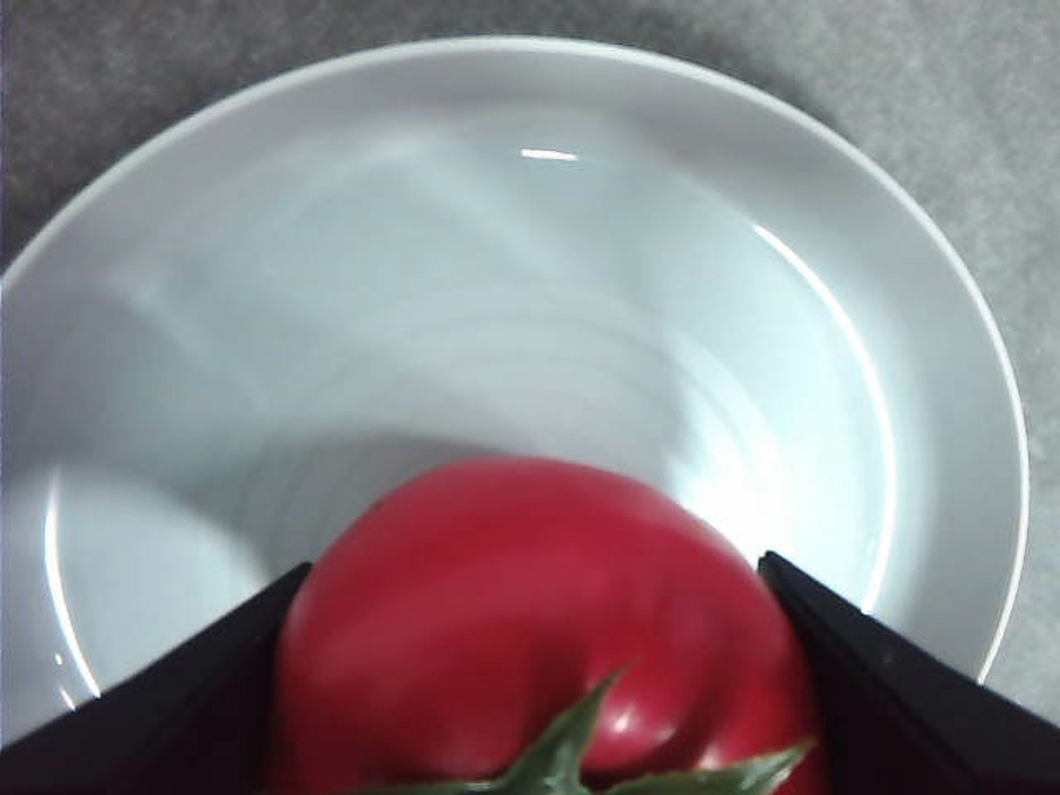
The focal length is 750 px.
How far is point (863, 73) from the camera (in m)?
0.120
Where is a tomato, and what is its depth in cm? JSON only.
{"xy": [487, 592], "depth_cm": 8.2}
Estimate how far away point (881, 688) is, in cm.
8.2
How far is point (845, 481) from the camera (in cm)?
14.4
